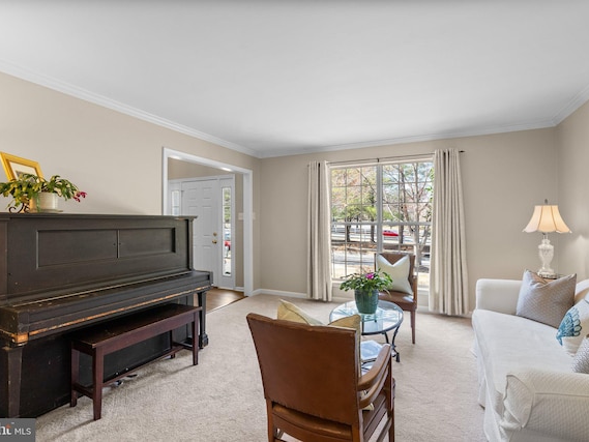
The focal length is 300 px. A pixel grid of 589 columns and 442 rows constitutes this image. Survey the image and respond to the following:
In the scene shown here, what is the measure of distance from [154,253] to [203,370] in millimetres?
1131

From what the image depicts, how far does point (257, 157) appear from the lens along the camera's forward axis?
5.30 m

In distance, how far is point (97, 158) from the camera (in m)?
2.83

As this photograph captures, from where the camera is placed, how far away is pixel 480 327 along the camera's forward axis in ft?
7.58

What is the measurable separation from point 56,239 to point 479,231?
4.50m

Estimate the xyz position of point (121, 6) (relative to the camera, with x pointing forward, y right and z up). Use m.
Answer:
(1.62, -0.93, 1.16)

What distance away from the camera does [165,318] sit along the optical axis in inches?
97.4

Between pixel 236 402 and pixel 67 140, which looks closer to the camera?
pixel 236 402

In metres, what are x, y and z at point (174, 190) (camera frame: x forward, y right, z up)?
(6.04, -2.42, 0.61)

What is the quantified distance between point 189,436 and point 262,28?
8.31ft

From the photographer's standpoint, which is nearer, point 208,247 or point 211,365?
point 211,365

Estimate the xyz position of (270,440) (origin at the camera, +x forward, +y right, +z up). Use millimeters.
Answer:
(1444, -115, -1056)

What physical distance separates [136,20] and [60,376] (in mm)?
2412

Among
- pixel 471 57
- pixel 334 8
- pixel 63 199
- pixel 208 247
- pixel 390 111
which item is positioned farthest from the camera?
pixel 208 247

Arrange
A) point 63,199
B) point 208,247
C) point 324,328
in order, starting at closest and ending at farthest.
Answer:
point 324,328 < point 63,199 < point 208,247

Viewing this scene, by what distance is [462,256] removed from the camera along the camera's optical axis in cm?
395

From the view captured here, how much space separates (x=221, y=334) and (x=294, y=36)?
119 inches

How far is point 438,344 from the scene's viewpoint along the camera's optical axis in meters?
3.15

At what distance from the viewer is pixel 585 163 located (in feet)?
9.66

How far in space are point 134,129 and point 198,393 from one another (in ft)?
8.66

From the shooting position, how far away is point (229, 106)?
3.08 m

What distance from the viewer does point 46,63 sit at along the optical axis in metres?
2.23

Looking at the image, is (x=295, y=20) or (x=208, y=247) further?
(x=208, y=247)
